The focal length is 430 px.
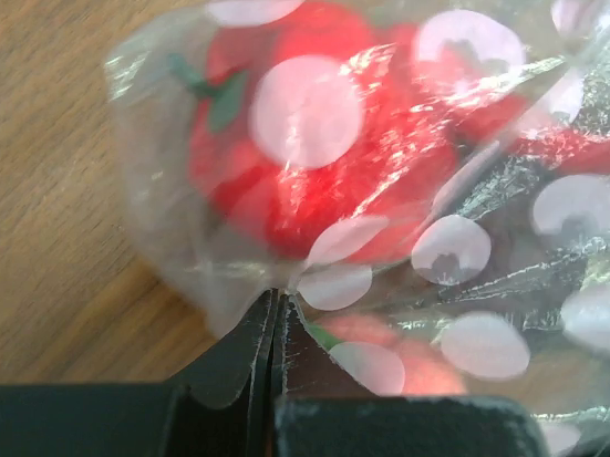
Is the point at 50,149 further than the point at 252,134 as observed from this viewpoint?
Yes

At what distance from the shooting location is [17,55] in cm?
14.3

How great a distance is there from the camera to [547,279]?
14.9 cm

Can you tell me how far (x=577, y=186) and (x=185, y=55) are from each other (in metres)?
0.14

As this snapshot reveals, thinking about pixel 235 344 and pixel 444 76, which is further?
pixel 444 76

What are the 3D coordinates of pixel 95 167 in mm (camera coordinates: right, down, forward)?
(-76, -22, 155)

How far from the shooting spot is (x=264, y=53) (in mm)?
124

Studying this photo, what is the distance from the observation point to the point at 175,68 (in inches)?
5.67

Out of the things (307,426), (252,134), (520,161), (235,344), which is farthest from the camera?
(520,161)

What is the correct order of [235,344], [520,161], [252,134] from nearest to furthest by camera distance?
[235,344]
[252,134]
[520,161]

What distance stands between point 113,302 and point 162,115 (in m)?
0.07

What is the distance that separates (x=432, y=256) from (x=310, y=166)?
52mm

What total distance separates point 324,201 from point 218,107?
0.140 ft

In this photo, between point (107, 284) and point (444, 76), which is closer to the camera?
point (444, 76)

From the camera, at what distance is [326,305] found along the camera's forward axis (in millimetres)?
144

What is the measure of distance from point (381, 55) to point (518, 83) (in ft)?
0.17

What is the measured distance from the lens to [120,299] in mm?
164

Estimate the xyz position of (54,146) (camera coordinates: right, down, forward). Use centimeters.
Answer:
(-8.8, -2.9, 15.0)

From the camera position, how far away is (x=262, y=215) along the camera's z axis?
0.418ft

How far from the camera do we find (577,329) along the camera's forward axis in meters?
0.15

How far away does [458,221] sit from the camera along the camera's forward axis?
14.4 cm

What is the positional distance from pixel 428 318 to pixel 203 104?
101 mm

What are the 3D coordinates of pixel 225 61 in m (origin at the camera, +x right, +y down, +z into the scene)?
(-0.024, -0.050, 0.130)
